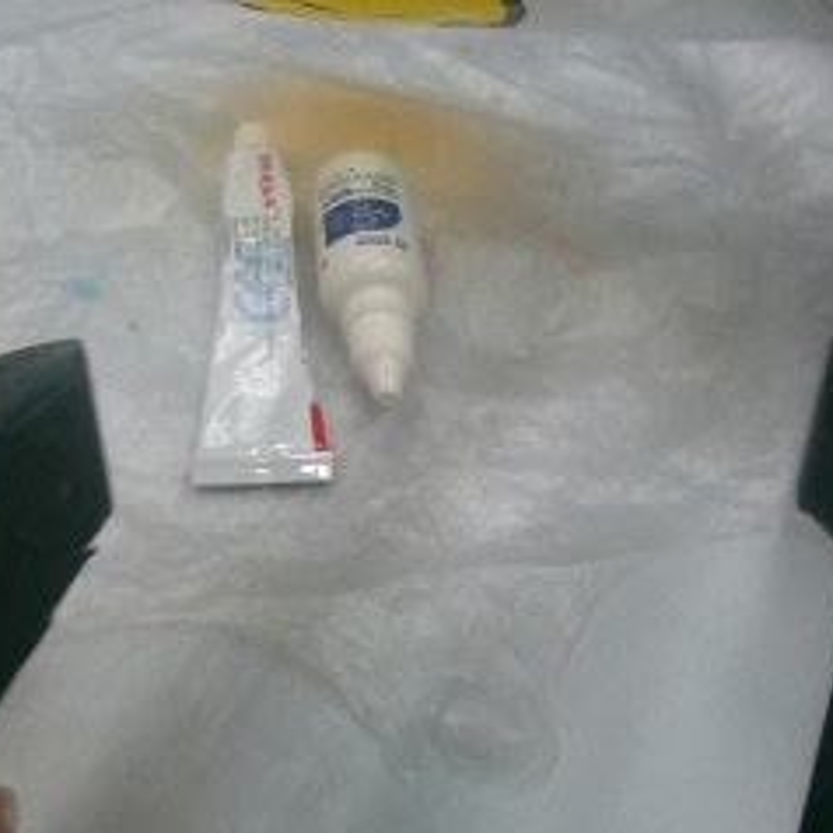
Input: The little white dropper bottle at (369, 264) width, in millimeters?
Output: 29 mm
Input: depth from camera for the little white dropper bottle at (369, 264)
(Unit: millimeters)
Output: 204 mm
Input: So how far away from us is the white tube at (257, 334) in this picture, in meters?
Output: 0.208 m
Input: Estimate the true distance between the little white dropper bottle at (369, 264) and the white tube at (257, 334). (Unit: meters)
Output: 0.036 m
